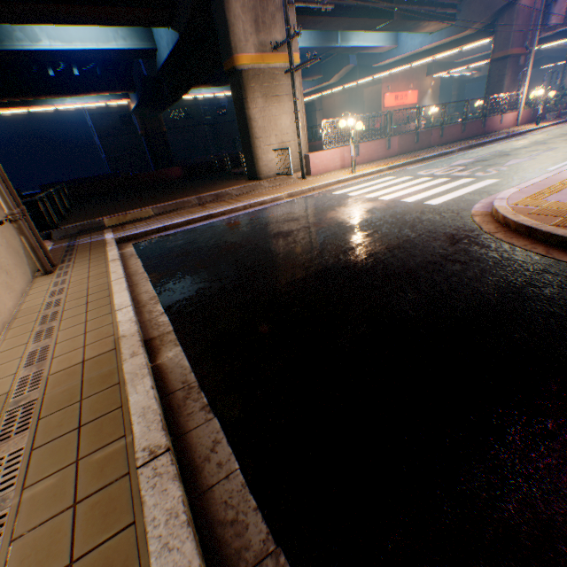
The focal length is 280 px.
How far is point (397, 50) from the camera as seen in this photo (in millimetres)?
26797

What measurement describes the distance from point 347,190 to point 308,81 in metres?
34.8

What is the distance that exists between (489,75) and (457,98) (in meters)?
55.2

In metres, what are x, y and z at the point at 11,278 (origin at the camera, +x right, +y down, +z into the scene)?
(-4.80, -0.09, 4.99)

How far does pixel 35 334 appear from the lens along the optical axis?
3.89 m

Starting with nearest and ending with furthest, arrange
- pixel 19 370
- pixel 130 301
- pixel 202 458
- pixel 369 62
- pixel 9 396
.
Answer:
pixel 202 458 < pixel 9 396 < pixel 19 370 < pixel 130 301 < pixel 369 62

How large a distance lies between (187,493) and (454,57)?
49.1m

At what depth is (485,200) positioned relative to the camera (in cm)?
698

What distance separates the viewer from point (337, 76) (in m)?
34.0

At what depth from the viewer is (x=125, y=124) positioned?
4419 centimetres

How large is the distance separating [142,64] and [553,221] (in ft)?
91.9

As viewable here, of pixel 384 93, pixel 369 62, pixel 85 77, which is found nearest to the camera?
pixel 85 77

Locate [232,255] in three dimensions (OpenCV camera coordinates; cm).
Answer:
(-111, -61, 616)

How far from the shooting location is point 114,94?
89.1 ft

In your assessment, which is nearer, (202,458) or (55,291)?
(202,458)

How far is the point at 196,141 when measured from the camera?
4944 centimetres

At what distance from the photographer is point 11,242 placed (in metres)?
5.69

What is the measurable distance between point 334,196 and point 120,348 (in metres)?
8.62

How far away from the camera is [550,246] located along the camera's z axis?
4375 millimetres

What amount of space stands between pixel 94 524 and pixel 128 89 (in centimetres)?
3407

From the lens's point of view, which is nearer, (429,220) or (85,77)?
(429,220)

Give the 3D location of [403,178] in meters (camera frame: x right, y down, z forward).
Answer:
(4.70, -4.11, 11.11)

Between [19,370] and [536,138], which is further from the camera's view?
[536,138]
